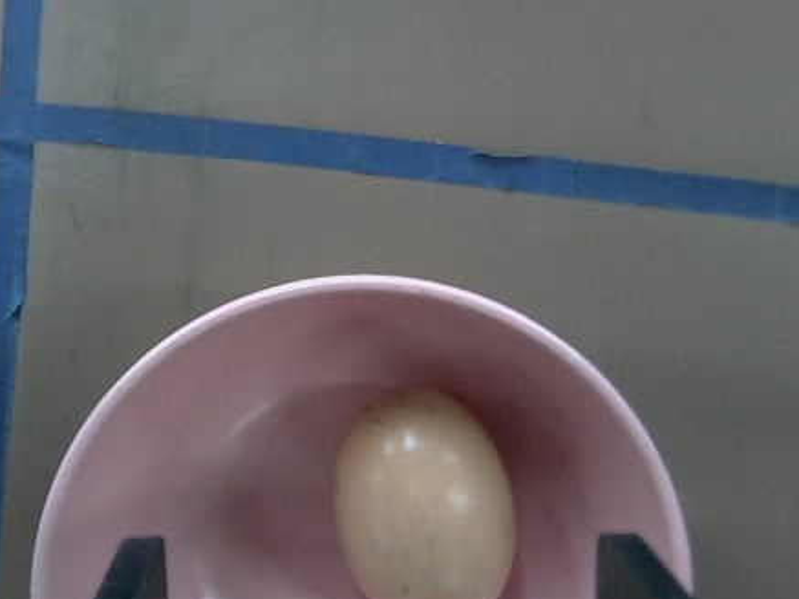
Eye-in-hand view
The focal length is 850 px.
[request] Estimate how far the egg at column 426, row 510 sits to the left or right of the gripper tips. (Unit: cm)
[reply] right 1.4cm
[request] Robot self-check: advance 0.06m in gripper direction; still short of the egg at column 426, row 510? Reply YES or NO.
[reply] NO
